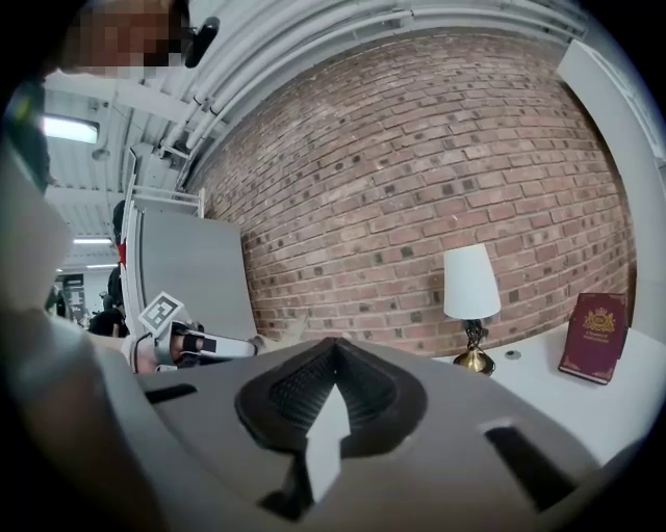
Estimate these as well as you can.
Operator: In terms of distance to the camera, which is greater: the spot at (295, 168) or the spot at (252, 286)?
Robot: spot at (252, 286)
Operator: How far into the scene is the spot at (216, 320), counting from the camera (cm)? Leave out the unit.
Robot: 59.0
Operator: between the spot at (446, 177) and the spot at (356, 184) which is further from camera
Robot: spot at (356, 184)
Operator: Work out how far the spot at (311, 133) is from the camera's viewpoint. (in cm) Leave out the unit.
Robot: 66.6
Operator: distance camera the spot at (346, 320)
(in cm) Leave out the unit.
Robot: 62.4
